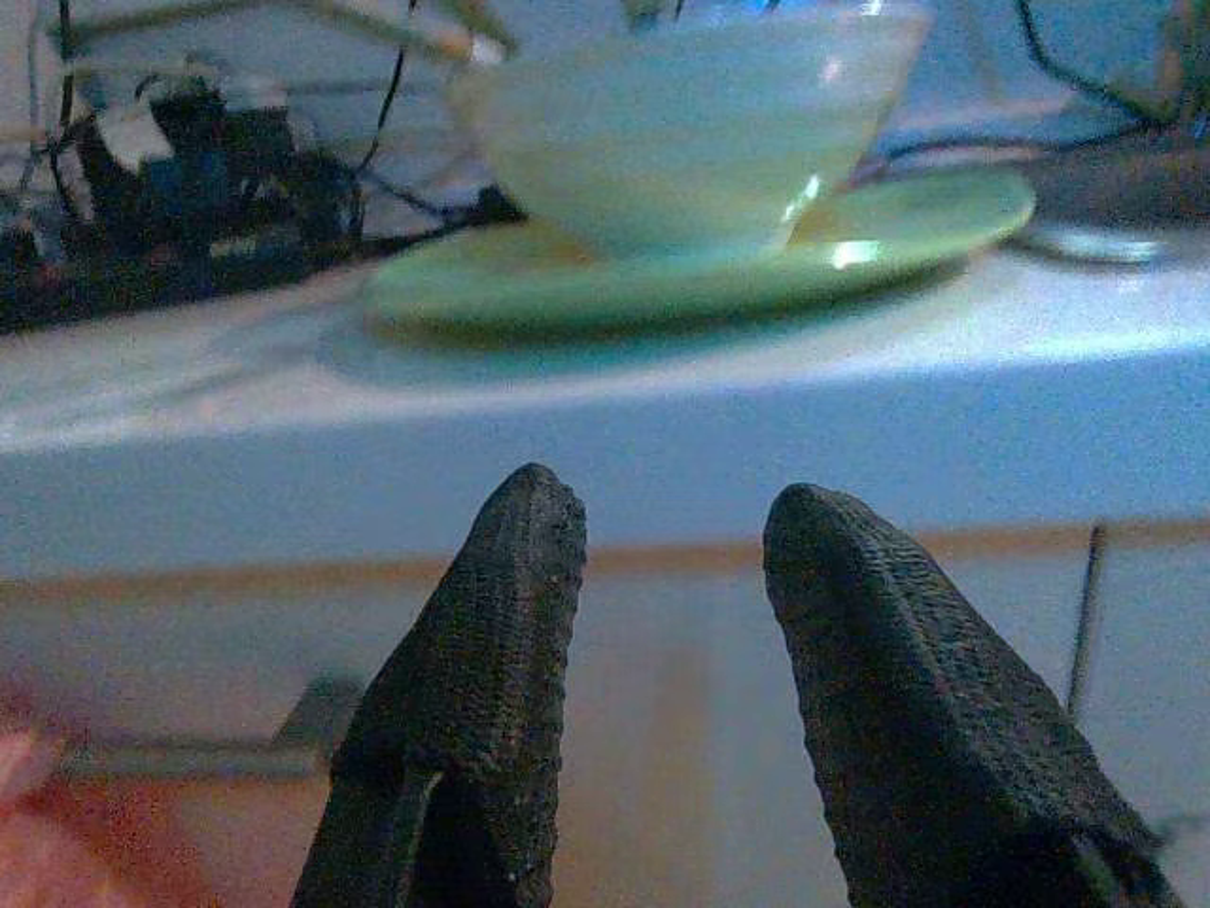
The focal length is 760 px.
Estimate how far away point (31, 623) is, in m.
0.213
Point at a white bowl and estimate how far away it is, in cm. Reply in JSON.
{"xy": [691, 137], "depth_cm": 21.2}
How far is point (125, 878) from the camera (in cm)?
22.2
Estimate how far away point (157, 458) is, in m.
0.183
